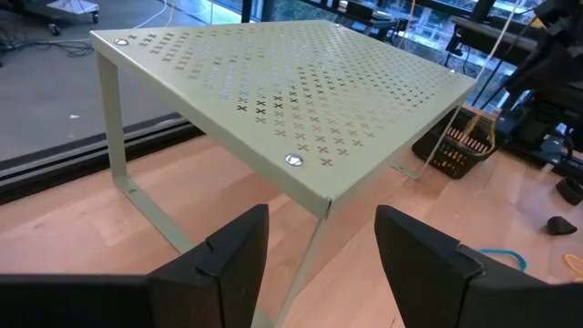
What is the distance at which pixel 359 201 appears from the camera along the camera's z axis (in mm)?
367

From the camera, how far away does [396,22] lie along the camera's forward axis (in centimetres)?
194.6

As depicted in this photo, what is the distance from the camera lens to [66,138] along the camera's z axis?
5.181ft

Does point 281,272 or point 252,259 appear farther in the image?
point 281,272

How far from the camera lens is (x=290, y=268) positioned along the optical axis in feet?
0.893

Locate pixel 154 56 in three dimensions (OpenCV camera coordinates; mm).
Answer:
(-101, -80, 211)

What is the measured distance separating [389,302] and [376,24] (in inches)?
74.23

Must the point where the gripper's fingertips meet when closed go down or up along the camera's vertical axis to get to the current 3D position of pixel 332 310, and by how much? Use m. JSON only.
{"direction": "down", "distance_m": 0.102}

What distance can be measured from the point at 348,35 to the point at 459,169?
10.10 inches

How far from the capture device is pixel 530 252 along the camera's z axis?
357 millimetres

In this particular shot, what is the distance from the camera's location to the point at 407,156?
0.479 m

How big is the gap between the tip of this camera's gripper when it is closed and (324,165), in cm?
4.3

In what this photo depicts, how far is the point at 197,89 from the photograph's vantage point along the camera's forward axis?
0.606 ft

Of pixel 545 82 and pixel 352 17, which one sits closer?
pixel 545 82

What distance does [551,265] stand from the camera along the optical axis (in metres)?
0.347

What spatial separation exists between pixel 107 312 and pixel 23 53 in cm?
301.9

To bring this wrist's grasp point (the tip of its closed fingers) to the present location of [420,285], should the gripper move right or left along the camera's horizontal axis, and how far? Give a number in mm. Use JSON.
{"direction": "right", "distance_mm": 22}

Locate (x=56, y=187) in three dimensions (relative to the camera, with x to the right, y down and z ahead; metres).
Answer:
(-0.234, 0.020, 0.288)

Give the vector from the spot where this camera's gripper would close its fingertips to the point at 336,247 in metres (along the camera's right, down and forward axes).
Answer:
(0.033, 0.063, 0.192)

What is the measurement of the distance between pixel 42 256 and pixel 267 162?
0.725 ft

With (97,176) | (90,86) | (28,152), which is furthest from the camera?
(90,86)

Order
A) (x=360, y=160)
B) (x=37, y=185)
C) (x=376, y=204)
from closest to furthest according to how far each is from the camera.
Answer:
(x=360, y=160)
(x=37, y=185)
(x=376, y=204)

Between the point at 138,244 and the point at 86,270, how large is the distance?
0.040m

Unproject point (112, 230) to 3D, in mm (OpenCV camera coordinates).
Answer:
(-164, 58, 263)

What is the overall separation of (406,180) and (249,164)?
32.9 centimetres

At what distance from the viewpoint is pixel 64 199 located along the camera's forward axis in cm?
28.0

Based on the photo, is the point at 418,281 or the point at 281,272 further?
the point at 281,272
